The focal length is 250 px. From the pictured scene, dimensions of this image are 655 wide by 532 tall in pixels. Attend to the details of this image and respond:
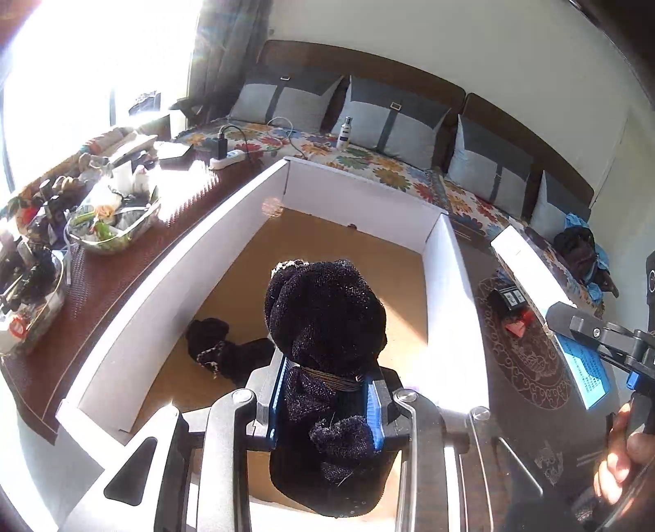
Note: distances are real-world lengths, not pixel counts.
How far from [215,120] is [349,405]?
1617 millimetres

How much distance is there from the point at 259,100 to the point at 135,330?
1480 mm

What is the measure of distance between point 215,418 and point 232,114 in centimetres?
164.1

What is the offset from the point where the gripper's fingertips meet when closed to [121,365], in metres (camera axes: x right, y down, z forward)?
(-0.161, 0.031, 0.018)

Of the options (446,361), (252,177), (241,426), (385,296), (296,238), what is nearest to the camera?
(241,426)

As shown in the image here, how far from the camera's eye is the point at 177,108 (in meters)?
0.910

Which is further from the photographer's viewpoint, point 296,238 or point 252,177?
point 252,177

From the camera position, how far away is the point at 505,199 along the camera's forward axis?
44.08 inches

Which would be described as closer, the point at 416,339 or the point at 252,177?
the point at 416,339

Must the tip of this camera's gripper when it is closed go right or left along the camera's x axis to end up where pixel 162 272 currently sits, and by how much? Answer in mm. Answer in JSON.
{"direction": "left", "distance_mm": 139}

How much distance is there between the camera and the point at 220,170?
0.711m

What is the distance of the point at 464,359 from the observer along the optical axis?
210mm

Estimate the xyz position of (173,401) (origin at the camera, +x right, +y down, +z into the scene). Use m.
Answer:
(-0.145, 0.116, 0.199)

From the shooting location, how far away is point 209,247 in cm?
26.0

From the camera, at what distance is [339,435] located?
3.37 inches

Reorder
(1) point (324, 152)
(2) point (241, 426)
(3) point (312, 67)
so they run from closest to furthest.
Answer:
(2) point (241, 426) → (1) point (324, 152) → (3) point (312, 67)

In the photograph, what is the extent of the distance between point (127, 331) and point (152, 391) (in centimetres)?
8.6

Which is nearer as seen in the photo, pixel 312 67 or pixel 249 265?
pixel 249 265

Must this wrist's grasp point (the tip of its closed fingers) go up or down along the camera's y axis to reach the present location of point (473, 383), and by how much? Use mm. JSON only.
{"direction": "down", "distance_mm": 53}

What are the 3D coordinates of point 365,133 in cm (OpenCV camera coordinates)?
(23.1, -78.4, 113.5)

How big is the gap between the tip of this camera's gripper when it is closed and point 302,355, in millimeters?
33

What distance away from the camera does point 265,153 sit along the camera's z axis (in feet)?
2.956

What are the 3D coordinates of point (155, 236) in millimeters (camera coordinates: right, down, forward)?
(-347, -99, 440)

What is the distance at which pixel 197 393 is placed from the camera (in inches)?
8.35

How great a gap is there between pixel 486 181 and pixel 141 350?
1556 mm

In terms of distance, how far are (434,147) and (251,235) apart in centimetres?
126.4

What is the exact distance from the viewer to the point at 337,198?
0.445 metres
